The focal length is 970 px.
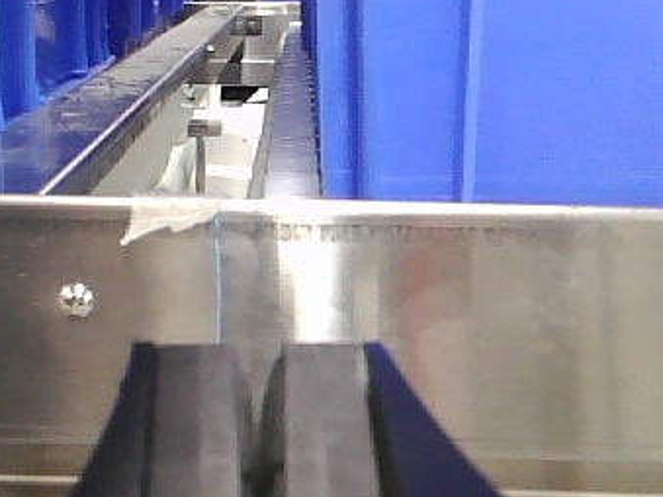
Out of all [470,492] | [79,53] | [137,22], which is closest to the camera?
[470,492]

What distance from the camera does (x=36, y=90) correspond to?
43.2cm

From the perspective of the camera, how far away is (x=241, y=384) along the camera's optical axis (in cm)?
10.3

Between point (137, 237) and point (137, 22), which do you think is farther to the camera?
point (137, 22)

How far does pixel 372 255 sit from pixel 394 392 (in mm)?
146

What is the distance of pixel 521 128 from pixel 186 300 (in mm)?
100

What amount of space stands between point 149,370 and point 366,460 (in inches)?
1.02

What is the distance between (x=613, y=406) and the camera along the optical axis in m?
0.252

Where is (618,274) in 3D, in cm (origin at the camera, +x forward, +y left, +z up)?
(25.0, -7.1, -0.6)

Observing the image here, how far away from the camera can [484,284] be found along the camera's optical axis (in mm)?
249

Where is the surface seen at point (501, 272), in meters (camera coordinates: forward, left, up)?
(0.249, -0.043, -0.006)

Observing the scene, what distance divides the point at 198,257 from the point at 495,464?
92 millimetres

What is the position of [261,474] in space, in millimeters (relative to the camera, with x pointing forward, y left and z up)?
(94, 7, -21)

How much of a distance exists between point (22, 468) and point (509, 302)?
0.431 feet

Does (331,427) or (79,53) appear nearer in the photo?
(331,427)

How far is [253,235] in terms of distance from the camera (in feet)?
0.804

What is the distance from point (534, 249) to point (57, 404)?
0.127 meters

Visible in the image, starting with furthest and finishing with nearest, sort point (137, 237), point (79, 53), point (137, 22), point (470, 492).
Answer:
1. point (137, 22)
2. point (79, 53)
3. point (137, 237)
4. point (470, 492)

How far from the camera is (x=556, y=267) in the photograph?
24.9cm

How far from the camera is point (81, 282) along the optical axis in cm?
24.3

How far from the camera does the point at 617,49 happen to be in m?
0.257

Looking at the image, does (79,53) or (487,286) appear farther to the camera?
(79,53)

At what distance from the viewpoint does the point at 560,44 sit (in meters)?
0.256
